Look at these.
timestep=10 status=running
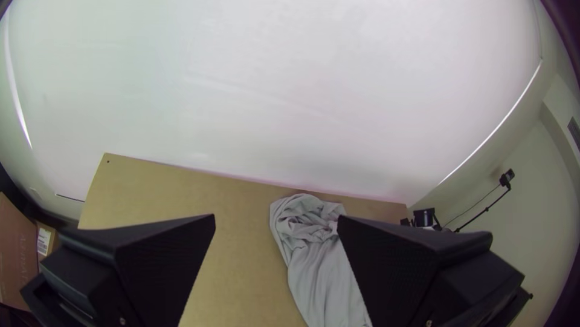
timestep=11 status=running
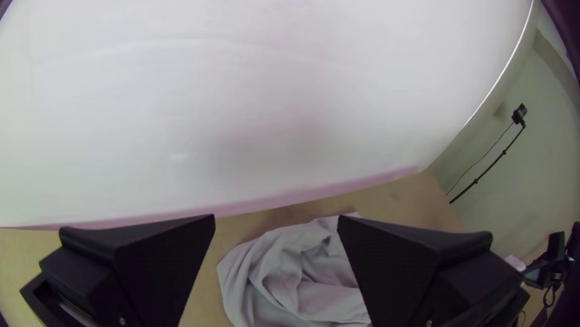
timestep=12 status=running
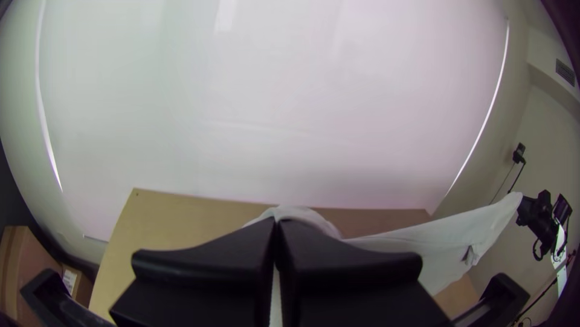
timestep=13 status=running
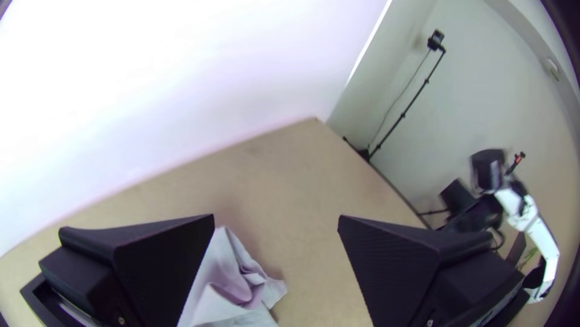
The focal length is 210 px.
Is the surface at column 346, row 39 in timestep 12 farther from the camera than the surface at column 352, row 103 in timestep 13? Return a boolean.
false
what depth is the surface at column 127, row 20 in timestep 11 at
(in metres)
0.080
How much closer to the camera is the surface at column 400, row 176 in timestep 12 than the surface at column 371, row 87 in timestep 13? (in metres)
0.388
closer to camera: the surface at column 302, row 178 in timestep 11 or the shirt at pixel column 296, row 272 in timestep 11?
shirt at pixel column 296, row 272 in timestep 11
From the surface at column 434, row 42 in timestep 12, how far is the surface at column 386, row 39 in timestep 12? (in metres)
0.218
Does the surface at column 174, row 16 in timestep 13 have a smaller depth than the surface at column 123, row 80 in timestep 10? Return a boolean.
true
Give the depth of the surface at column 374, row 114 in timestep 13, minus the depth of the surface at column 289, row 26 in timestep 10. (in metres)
1.289
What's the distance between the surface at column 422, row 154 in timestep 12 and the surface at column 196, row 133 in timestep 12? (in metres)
0.787
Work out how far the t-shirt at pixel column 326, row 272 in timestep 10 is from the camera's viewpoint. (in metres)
0.483
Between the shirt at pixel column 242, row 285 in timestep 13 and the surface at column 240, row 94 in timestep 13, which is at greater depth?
surface at column 240, row 94 in timestep 13
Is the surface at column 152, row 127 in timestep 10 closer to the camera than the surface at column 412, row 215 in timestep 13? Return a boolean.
true
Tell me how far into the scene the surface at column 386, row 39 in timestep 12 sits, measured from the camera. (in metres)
0.421
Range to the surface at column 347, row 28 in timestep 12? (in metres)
0.401
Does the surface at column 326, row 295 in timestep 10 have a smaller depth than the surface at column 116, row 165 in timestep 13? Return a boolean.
false
